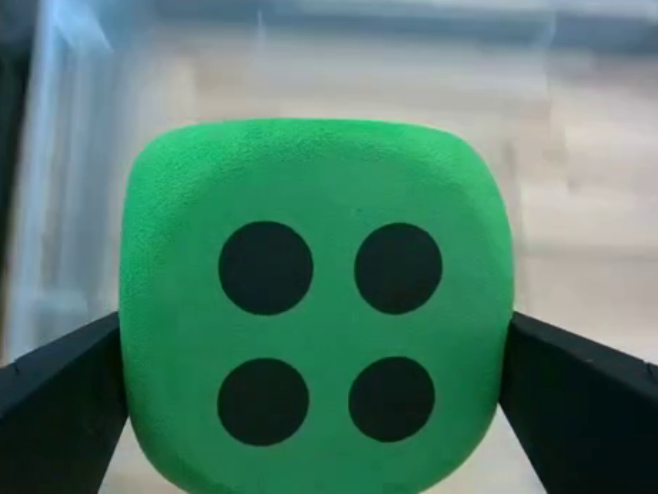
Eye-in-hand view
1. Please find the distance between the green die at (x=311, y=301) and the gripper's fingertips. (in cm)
Approximately 2.8 cm
